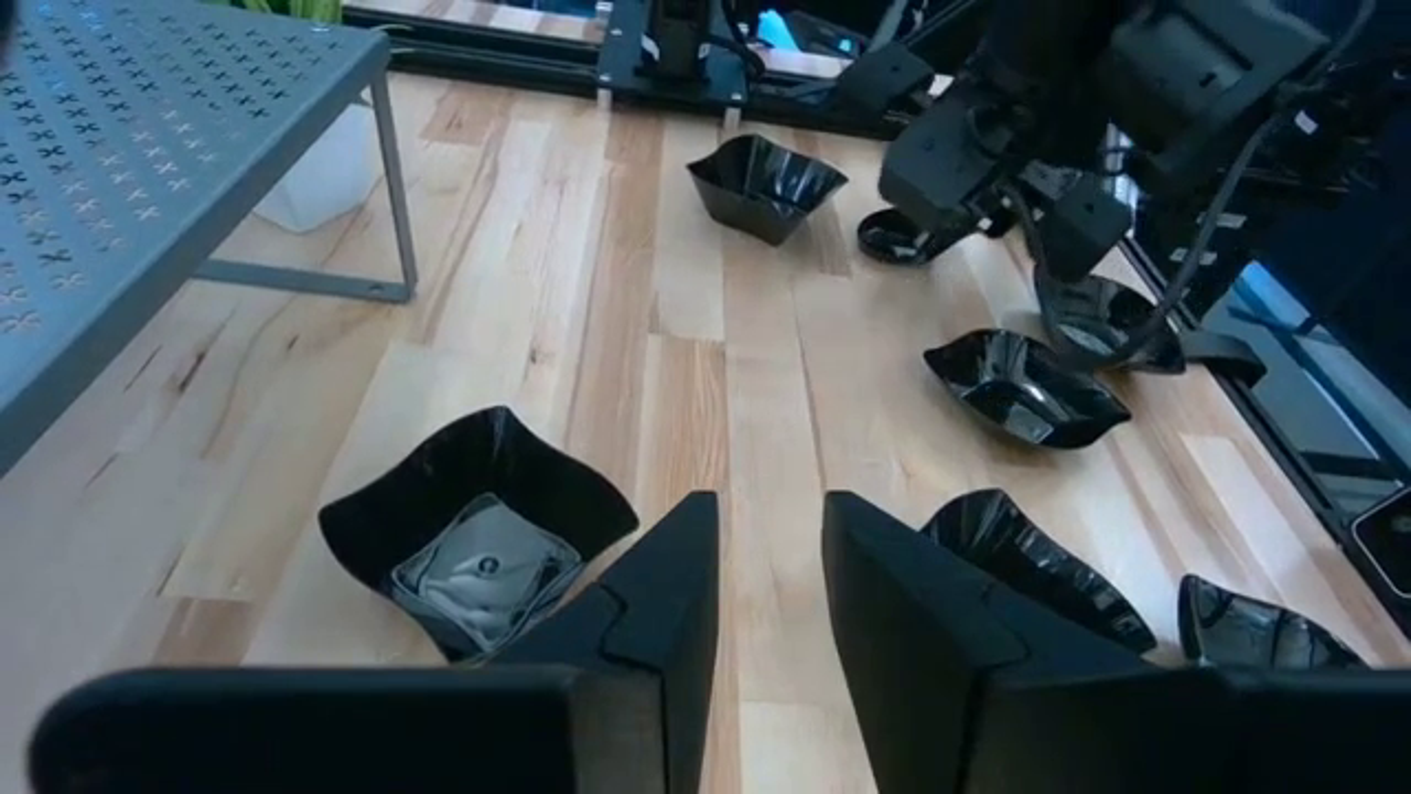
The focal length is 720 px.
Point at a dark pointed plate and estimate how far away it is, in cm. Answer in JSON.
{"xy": [1037, 400], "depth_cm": 37.1}
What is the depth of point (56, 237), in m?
0.179
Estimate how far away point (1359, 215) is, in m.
1.925
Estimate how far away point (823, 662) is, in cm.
27.4
